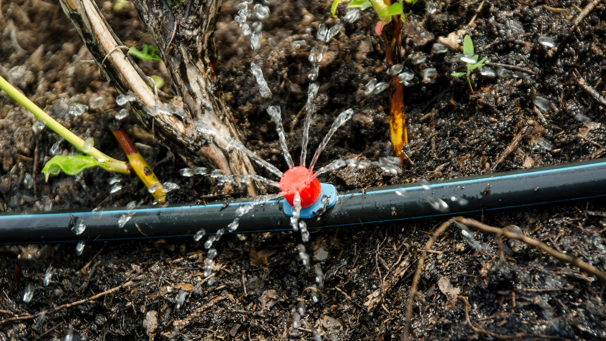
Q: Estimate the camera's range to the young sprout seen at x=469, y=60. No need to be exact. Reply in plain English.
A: I'd say 263 millimeters.
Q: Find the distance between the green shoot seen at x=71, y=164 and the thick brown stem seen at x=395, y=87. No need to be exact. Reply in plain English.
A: Roughly 166 millimeters in a straight line.
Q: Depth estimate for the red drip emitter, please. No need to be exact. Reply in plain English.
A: Roughly 235 millimeters.
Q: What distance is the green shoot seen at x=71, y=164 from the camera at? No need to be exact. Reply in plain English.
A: Maybe 262 millimeters.
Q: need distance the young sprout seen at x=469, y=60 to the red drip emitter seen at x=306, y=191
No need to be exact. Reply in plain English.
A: 107 millimeters or so.
